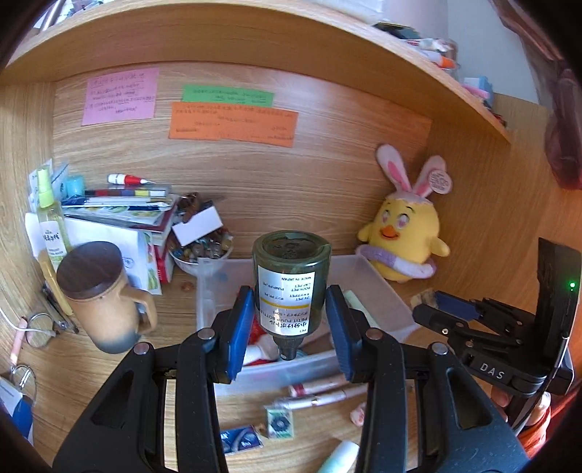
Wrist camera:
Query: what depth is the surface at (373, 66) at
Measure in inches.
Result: 7.6 inches.
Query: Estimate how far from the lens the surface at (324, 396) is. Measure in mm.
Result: 202 millimeters.
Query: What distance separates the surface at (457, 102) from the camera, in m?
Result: 0.200 meters.
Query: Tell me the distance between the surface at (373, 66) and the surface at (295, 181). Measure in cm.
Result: 24.7 centimeters.
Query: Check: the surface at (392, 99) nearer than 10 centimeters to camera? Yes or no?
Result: No.
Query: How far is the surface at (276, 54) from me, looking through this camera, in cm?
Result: 20.9 centimeters.
